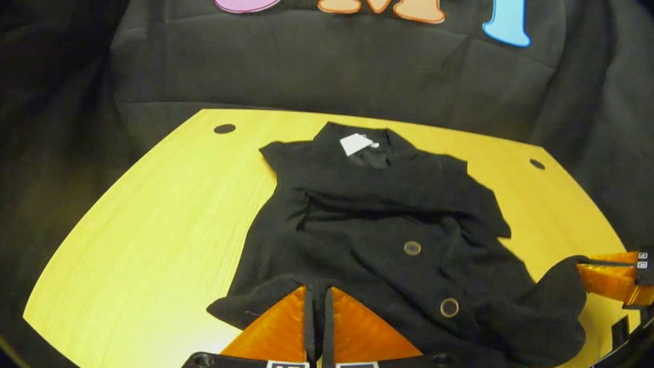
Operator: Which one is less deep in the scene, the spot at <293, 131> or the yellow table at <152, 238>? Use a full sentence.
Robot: Between the spot at <293, 131> and the yellow table at <152, 238>, the one more in the foreground is the yellow table at <152, 238>.
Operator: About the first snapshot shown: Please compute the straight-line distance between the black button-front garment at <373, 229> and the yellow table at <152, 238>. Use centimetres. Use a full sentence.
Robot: A string stretched from the black button-front garment at <373, 229> to the yellow table at <152, 238> would measure 27.8 cm.
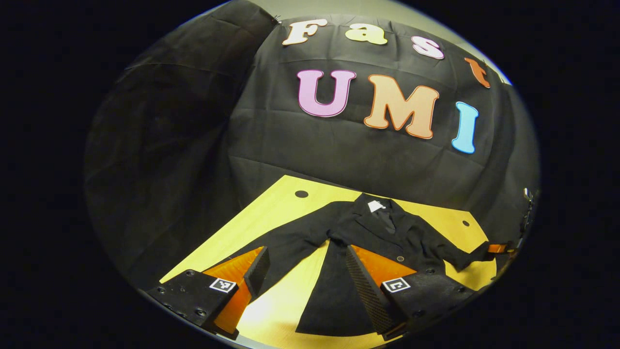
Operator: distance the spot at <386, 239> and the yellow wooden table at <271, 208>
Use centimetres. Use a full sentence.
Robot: The direct distance between the spot at <386, 239> and the yellow wooden table at <271, 208> works out to 36.5 cm.
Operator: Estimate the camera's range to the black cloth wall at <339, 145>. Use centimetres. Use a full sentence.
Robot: The black cloth wall at <339, 145> appears at a camera distance of 67.6 cm.
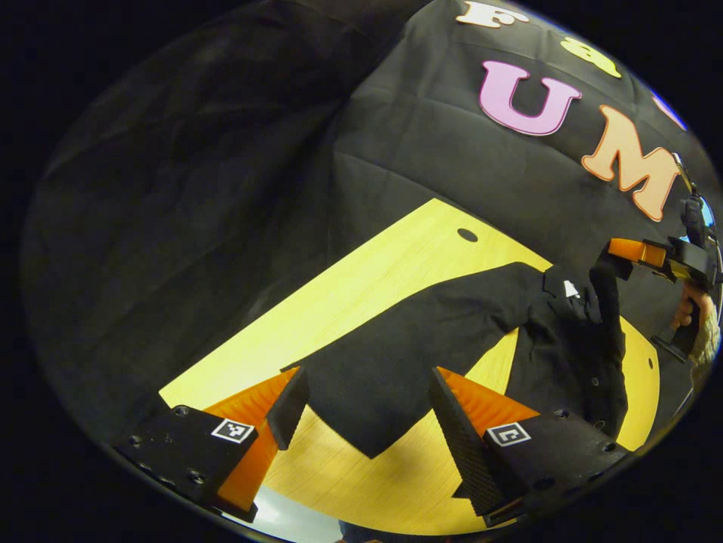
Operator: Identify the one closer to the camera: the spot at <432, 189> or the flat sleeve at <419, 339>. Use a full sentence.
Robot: Weighing the spot at <432, 189> against the flat sleeve at <419, 339> for camera distance, the nearer is the flat sleeve at <419, 339>.
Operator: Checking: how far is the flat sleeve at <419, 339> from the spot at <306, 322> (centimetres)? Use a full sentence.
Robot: Measured in 3D, the distance from the flat sleeve at <419, 339> to the spot at <306, 322> is 13.1 cm.
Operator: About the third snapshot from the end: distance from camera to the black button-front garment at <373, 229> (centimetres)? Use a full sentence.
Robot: The black button-front garment at <373, 229> is at a depth of 29.1 cm.
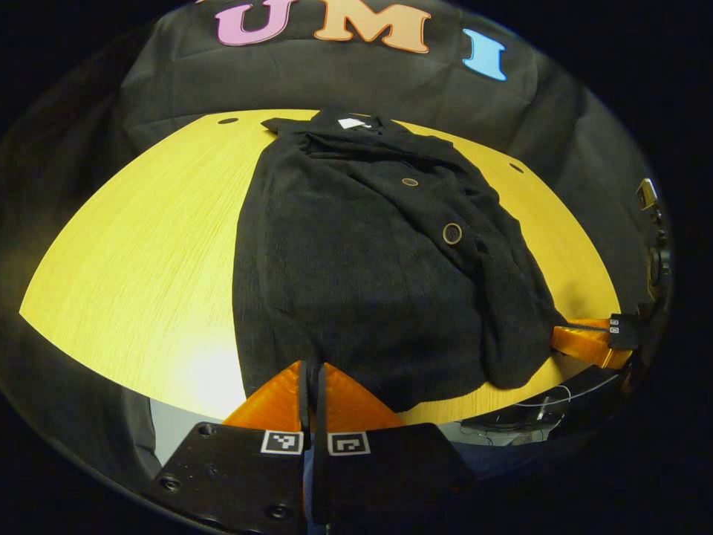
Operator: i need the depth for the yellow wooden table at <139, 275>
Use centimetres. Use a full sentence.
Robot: The yellow wooden table at <139, 275> has a depth from the camera of 14.1 cm.
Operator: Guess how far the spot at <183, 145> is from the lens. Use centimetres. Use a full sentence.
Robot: From where the picture was taken, the spot at <183, 145> is about 30.5 cm away.
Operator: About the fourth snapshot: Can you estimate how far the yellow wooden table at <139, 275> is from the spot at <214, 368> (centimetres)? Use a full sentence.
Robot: The actual distance between the spot at <214, 368> and the yellow wooden table at <139, 275> is close to 12.3 cm.
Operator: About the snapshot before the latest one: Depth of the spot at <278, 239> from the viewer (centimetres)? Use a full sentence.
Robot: The camera sees the spot at <278, 239> at a depth of 71.0 cm.
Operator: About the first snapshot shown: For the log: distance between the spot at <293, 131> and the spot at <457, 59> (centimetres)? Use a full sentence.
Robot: The estimated distance from the spot at <457, 59> to the spot at <293, 131> is 48.3 cm.
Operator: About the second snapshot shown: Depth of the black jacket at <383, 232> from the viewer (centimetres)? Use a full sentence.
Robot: The black jacket at <383, 232> has a depth from the camera of 38.8 cm.
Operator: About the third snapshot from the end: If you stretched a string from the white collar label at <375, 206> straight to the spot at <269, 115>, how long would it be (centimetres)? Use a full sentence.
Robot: distance from the white collar label at <375, 206> to the spot at <269, 115> is roughly 71.8 cm
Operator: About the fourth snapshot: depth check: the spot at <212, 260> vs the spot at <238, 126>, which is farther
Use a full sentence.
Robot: Between the spot at <212, 260> and the spot at <238, 126>, the object deeper in the scene is the spot at <238, 126>.
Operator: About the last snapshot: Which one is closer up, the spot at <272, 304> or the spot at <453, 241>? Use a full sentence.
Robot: In the comparison between the spot at <272, 304> and the spot at <453, 241>, the closer to the camera is the spot at <272, 304>.
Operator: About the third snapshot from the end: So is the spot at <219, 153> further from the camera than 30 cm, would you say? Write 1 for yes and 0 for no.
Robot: 1
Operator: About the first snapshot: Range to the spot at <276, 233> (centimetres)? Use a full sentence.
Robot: Measured from the camera, the spot at <276, 233> is 26.7 cm away.
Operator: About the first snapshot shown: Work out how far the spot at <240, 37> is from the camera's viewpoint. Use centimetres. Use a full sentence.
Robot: The spot at <240, 37> sits 59.2 cm from the camera.
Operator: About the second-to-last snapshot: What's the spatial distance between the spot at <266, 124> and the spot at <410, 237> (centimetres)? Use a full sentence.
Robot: In the real scene, the spot at <266, 124> and the spot at <410, 237> are separated by 45.2 cm, point to point.
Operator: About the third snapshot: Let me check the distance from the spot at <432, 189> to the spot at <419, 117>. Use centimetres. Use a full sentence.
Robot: The distance of the spot at <432, 189> from the spot at <419, 117> is about 28.0 cm.
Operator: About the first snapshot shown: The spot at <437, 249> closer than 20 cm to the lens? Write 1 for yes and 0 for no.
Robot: 0
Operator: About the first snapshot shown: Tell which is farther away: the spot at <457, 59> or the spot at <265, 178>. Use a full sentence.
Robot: Checking the spot at <457, 59> against the spot at <265, 178>, the farther from the camera turns out to be the spot at <457, 59>.
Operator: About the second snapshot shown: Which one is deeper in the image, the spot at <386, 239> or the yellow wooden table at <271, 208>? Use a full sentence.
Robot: Comparing the spot at <386, 239> and the yellow wooden table at <271, 208>, the more distant object is the yellow wooden table at <271, 208>.
